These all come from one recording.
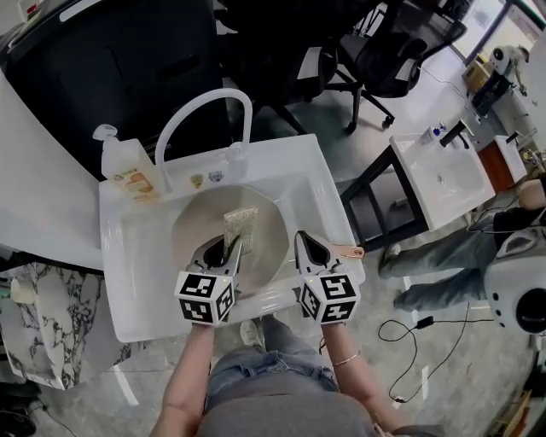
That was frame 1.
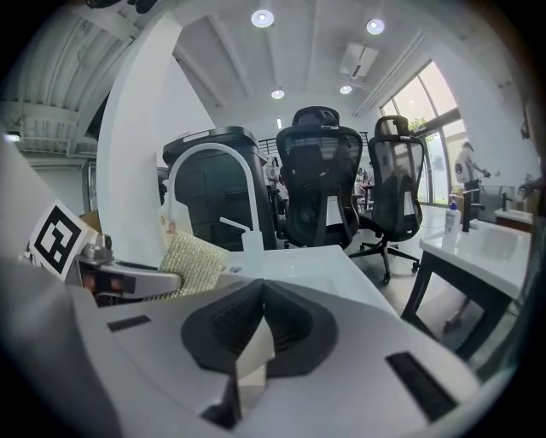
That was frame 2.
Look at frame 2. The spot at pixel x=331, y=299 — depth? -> 6.8 centimetres
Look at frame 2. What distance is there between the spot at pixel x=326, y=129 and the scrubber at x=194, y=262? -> 74.0 centimetres
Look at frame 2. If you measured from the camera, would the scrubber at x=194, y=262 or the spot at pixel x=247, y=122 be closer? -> the scrubber at x=194, y=262
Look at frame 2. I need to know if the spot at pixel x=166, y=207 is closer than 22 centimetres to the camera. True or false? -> false
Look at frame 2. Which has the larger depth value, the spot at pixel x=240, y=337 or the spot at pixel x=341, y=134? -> the spot at pixel x=341, y=134
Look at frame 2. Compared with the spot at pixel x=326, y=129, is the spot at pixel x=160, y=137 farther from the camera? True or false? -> true
